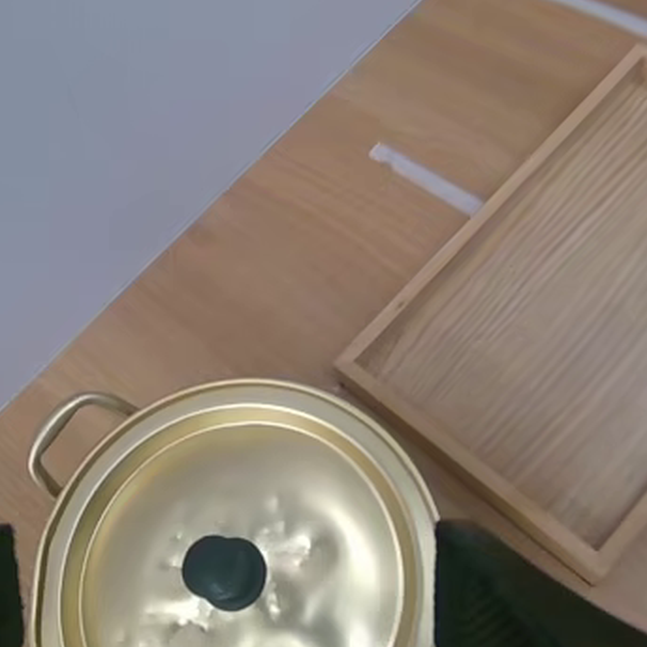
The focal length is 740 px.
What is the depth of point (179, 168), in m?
0.43
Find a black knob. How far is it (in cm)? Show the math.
Location: (224, 572)
Endpoints: (213, 604), (235, 538)
Span in pixels = √((235 - 213)² + (604 - 538)²) = 70 px
Real span ≈ 2.5 cm
Distance from the camera = focal length × real span / span in pixels = 740 × 2.5 / 70 = 26.4 cm
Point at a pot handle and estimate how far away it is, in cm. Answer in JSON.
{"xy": [104, 399], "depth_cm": 32.9}
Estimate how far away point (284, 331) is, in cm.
41.8
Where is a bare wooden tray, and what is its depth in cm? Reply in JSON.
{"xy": [576, 347], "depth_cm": 36.7}
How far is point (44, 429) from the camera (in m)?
0.32
